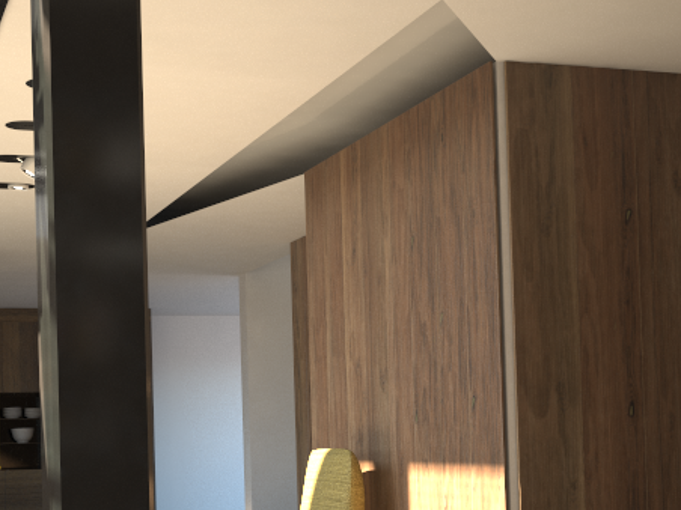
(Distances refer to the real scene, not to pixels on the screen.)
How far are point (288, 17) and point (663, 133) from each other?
185 centimetres

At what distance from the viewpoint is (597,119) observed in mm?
5767

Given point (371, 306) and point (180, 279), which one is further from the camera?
point (180, 279)

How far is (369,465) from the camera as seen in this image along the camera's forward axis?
6.78 meters

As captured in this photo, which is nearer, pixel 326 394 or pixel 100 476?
pixel 100 476

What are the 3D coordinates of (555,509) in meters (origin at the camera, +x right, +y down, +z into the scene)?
(0.89, 1.05, 5.45)

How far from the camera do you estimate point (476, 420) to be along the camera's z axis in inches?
223

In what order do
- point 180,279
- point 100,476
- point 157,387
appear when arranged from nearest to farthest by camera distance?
point 100,476, point 180,279, point 157,387

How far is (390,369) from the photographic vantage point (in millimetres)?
6549

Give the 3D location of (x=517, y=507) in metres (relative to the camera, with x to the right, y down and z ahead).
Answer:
(0.73, 1.04, 5.42)

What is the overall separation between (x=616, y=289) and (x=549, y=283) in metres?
0.32

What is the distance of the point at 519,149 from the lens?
562cm

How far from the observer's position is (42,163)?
2.46 meters

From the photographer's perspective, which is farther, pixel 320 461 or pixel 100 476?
pixel 320 461

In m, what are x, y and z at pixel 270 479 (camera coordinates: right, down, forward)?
(-0.65, 2.09, 12.31)

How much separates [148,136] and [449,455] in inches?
88.8

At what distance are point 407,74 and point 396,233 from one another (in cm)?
97

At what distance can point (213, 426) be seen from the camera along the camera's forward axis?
16.6m

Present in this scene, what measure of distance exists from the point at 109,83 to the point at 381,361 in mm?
4322

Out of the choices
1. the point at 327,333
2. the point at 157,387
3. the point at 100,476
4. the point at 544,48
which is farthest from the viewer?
the point at 157,387

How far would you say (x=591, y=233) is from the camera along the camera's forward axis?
5684 millimetres

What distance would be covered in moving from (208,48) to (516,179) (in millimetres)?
1360

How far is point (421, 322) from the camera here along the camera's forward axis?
20.4ft
